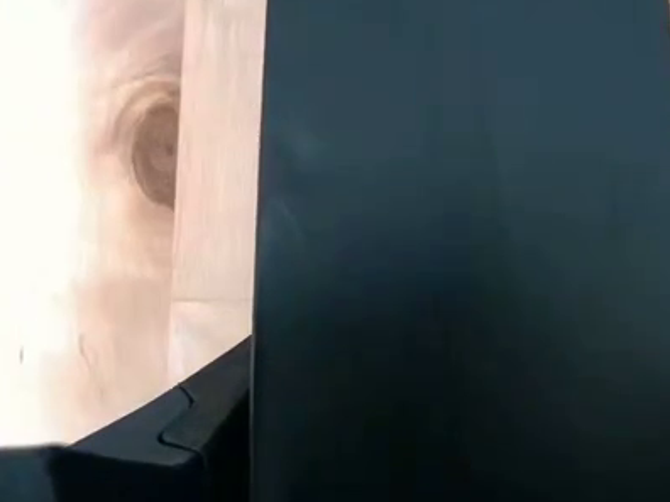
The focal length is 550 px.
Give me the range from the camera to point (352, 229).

The range from the camera to point (352, 229) is 2.6 inches.

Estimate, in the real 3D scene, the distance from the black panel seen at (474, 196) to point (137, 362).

As the crow flies, the black panel seen at (474, 196) to point (137, 362) is 3.3 inches.

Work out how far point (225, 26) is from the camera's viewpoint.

The camera sees point (225, 26) at a depth of 5.0 inches.

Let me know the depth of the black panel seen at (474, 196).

Along the camera's viewing axis, the black panel seen at (474, 196) is 2.5 inches out.

